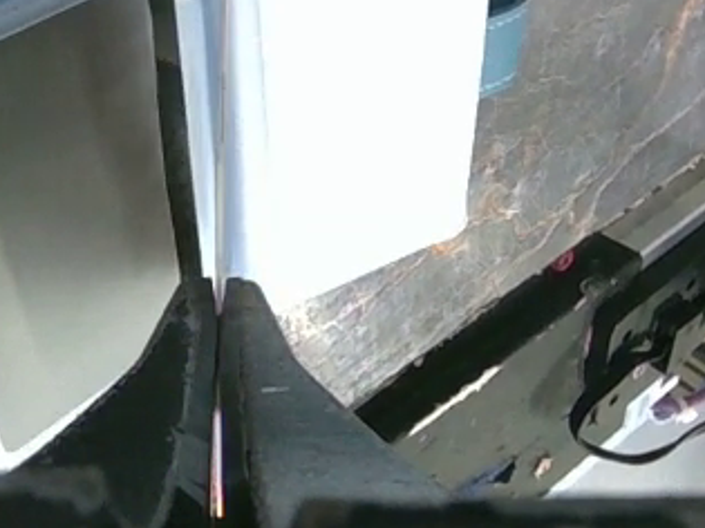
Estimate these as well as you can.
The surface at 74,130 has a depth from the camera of 16.0 cm.
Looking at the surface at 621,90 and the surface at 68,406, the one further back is the surface at 621,90.
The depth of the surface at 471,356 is 34.3 cm.
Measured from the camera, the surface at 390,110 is 20.5 cm away.
